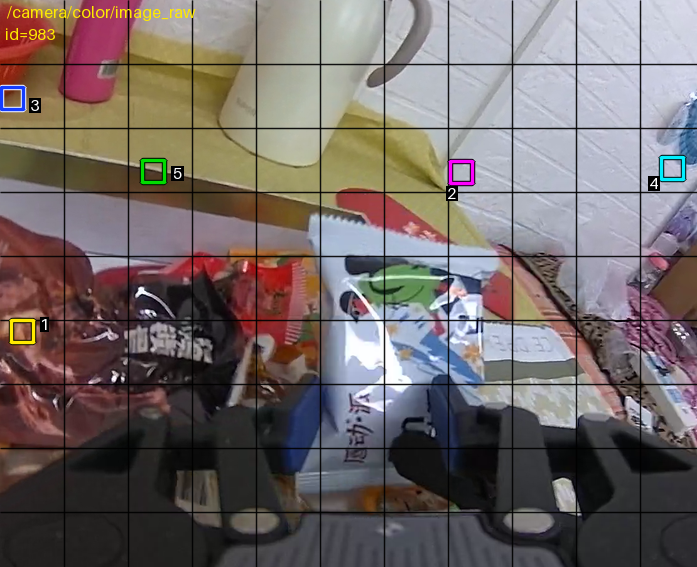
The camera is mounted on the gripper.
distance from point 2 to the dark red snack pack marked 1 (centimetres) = 72.8
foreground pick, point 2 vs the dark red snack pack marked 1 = dark red snack pack marked 1
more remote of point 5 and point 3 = point 3
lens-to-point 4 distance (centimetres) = 97.0
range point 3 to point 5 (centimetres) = 26.5
